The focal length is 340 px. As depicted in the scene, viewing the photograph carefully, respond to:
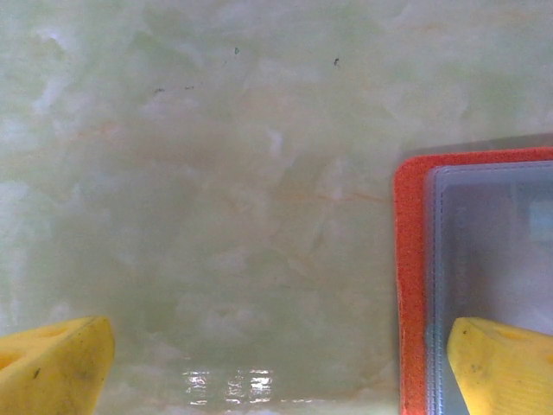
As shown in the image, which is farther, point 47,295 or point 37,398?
point 47,295

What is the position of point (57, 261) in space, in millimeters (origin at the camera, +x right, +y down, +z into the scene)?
(-65, 16, 99)

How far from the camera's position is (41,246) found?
0.099m

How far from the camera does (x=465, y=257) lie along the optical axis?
97mm

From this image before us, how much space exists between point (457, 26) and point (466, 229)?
0.190 feet

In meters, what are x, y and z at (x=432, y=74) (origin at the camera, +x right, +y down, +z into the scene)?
(0.045, -0.038, 0.097)

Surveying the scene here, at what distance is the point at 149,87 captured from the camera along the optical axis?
97mm

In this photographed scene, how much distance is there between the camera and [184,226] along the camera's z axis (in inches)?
3.88

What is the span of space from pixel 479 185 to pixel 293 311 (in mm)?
65

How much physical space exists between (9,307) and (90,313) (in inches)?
0.95

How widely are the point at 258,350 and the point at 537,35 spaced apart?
0.122 meters

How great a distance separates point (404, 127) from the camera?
3.83 inches

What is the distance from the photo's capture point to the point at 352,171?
0.098m

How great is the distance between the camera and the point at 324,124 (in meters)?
0.097

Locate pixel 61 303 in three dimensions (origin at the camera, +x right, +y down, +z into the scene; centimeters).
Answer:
(-6.4, 2.9, 10.0)

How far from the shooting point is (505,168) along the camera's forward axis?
0.095m

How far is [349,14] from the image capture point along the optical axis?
96mm

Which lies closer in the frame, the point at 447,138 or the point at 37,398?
the point at 37,398

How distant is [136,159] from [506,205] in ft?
0.350

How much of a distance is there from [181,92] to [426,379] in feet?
0.361
